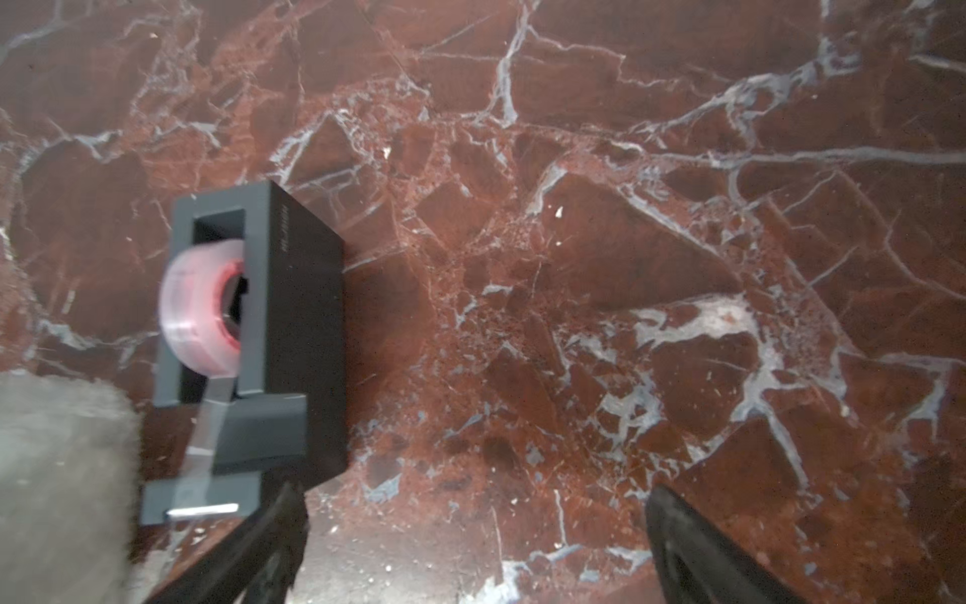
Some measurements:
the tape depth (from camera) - 11.2 centimetres.
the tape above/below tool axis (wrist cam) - 3.5 centimetres up.
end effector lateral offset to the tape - 9.1 centimetres left.
